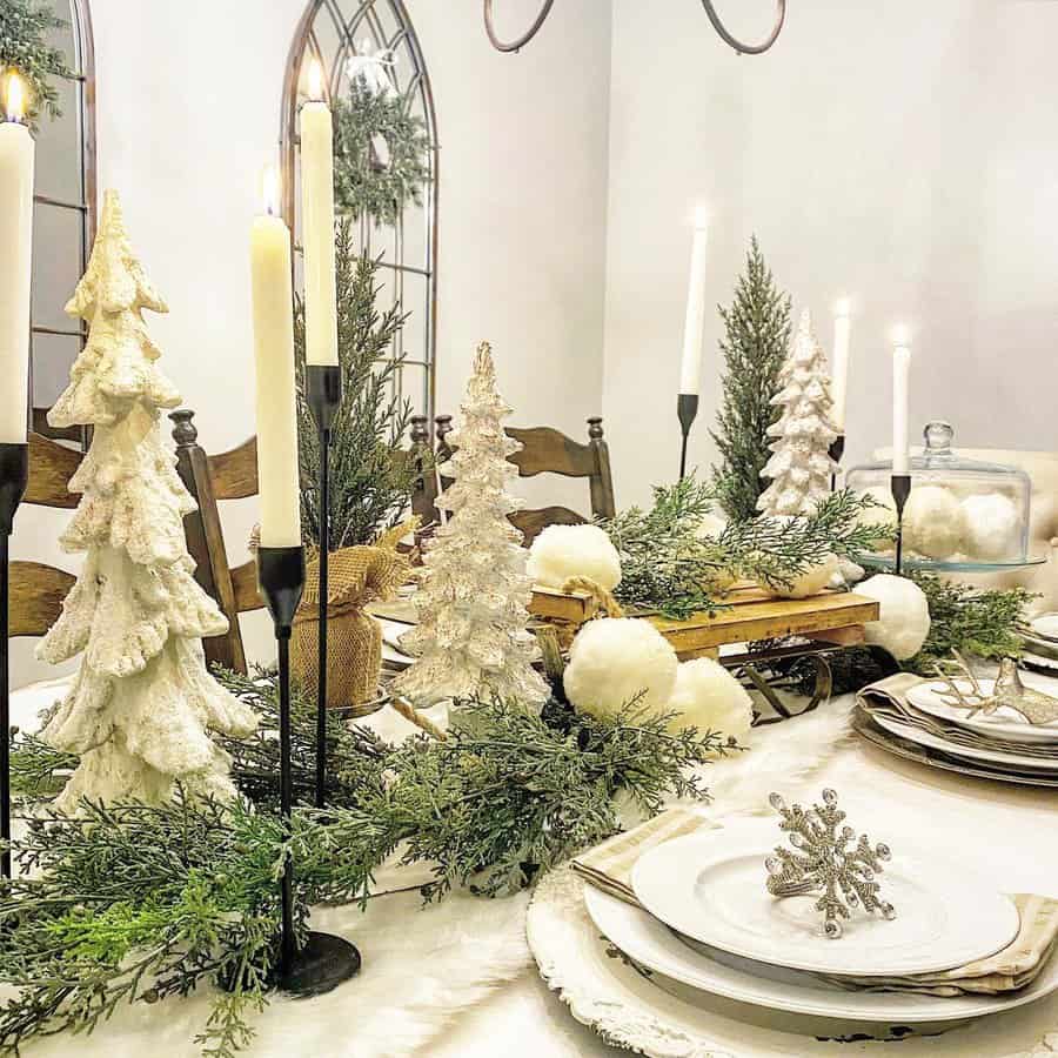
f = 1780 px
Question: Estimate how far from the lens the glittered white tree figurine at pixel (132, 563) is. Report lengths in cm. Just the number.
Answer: 116.7

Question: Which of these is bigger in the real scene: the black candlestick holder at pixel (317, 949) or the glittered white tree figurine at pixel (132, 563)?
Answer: glittered white tree figurine

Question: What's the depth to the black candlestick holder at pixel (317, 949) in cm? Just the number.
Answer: 106.5

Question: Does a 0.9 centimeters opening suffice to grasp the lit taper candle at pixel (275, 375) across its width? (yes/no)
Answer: no

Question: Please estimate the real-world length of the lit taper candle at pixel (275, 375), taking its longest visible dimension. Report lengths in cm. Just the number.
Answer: 21.4

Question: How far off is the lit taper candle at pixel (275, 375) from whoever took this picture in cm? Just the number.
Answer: 102.2

